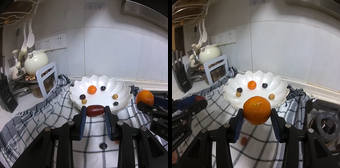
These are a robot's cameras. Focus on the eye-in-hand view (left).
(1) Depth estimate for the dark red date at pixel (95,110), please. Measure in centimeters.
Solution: 11.3 centimeters
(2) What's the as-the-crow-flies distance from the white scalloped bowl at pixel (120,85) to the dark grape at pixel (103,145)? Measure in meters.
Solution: 0.314 meters
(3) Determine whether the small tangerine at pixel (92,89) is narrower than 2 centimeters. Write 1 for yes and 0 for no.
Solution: 0
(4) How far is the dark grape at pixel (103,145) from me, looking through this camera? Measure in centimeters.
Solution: 18.6 centimeters
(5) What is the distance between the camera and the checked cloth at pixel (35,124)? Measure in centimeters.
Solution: 23.2 centimeters
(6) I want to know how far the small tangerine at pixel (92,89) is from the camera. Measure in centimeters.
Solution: 39.9 centimeters
